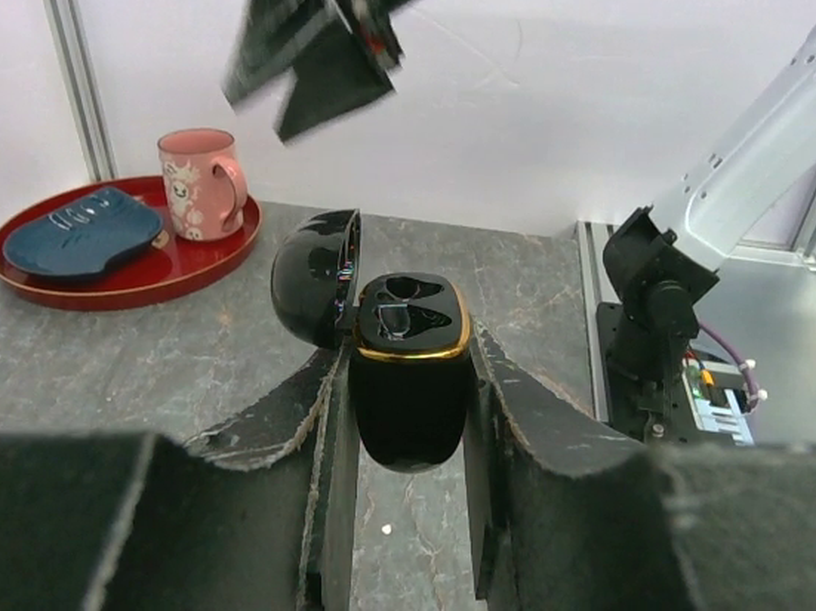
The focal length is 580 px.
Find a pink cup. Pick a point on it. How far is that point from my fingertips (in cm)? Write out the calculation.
Where the fingertips would meet: at (415, 330), depth ≈ 14.9 cm
Pink cup: at (208, 193), depth ≈ 67.4 cm
Forward = object depth - fingertip depth = 67.4 - 14.9 = 52.5 cm
Right of the fingertips ≈ -24.7 cm
Down from the fingertips ≈ -9.4 cm
Total distance = √(forward² + right² + down²) = √(52.5² + (-24.7)² + (-9.4)²) = 58.8 cm
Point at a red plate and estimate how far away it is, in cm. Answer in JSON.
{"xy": [178, 267], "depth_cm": 66.4}
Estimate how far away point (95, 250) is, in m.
0.644
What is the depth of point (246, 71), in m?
0.323
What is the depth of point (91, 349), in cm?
54.3
